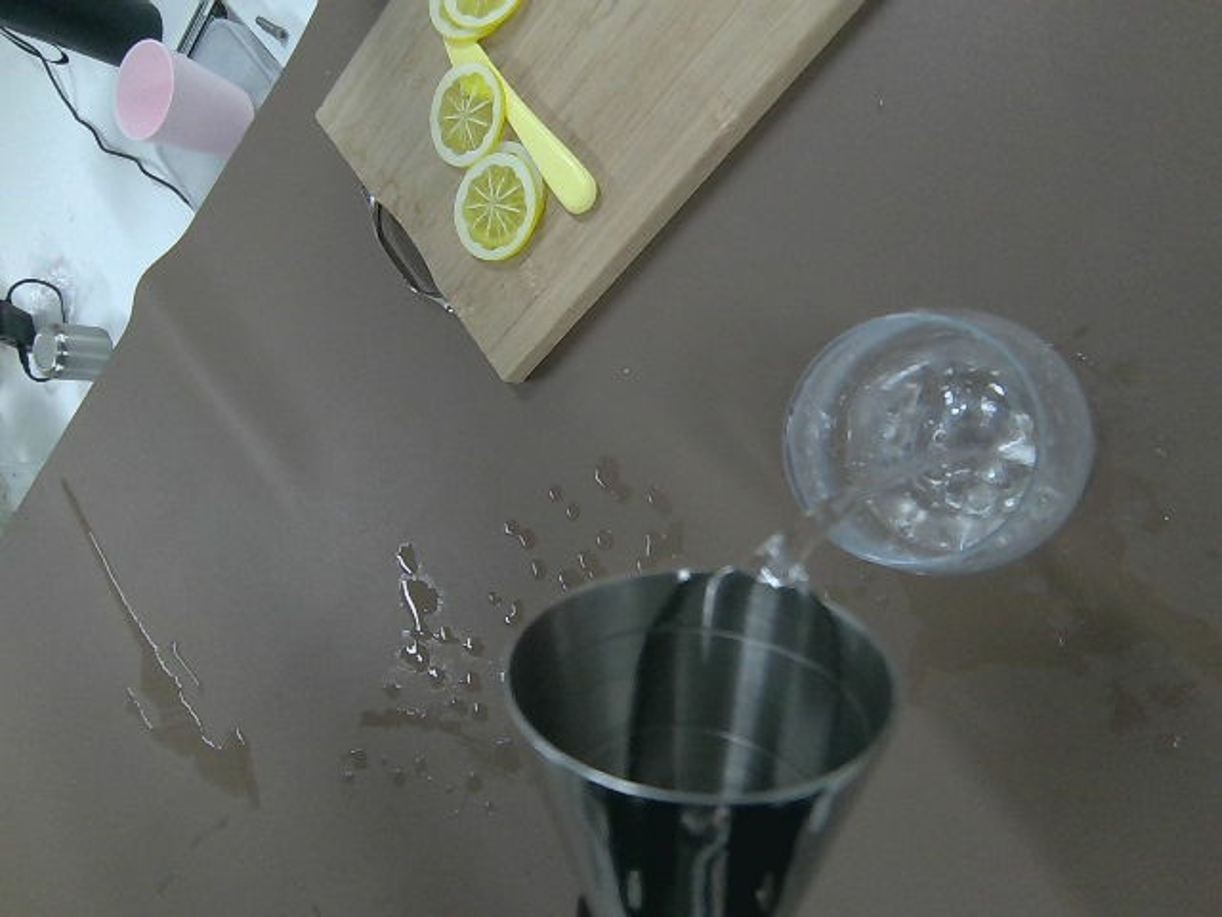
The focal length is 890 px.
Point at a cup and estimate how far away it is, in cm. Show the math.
Position in the image: (172, 100)
Endpoints: (159, 142), (200, 66)
Size in the image = √((200 − 159)² + (142 − 66)²) = 86 px
Real size ≈ 6.6 cm
Depth = focal length × real size ÷ size in the image = 890 × 6.6 ÷ 86 = 68.3 cm
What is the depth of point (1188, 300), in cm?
34.9
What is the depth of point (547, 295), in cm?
48.6
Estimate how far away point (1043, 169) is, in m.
0.375
